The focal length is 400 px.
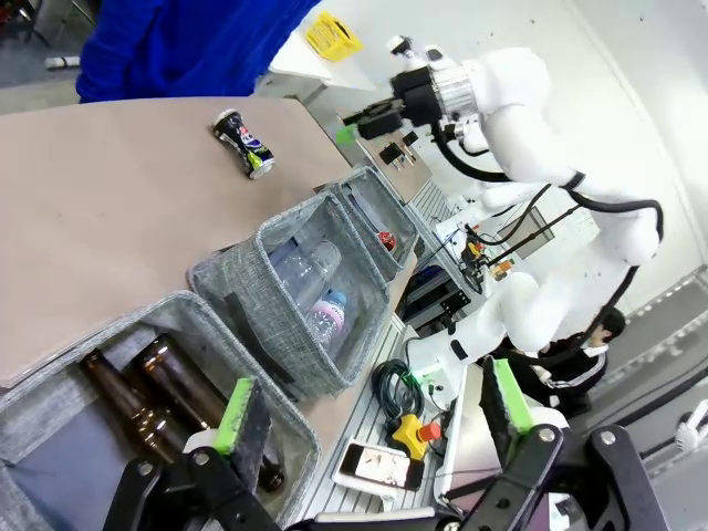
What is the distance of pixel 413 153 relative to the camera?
9.303 ft

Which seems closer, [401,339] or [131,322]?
[131,322]

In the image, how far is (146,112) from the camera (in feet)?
1.83

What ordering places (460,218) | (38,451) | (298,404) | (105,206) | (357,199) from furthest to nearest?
(460,218) > (357,199) > (298,404) > (105,206) > (38,451)

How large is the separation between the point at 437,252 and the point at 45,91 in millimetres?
2097

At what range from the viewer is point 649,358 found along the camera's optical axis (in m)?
2.70

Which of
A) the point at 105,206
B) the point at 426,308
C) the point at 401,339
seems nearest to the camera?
the point at 105,206

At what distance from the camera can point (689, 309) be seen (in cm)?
259.6

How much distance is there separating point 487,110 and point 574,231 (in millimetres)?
2841

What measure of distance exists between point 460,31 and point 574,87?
3.170 ft

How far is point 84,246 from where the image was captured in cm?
37.0

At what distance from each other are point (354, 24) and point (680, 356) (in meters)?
3.74

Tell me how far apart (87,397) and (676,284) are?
4037 millimetres

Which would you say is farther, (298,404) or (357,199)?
(357,199)

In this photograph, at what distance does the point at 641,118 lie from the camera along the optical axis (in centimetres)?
240.4

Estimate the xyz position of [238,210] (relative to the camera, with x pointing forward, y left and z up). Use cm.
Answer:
(62.3, 18.6, 9.7)

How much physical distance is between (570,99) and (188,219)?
3015 mm

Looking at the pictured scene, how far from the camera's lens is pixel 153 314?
1.139 ft

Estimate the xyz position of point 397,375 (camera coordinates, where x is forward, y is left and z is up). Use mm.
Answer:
(967, -108, -257)

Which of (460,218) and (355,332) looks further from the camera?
(460,218)

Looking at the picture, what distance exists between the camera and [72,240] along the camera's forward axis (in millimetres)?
359

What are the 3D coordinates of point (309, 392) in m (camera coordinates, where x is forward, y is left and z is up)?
(0.479, 0.055, -0.149)

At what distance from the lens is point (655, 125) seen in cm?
237.3
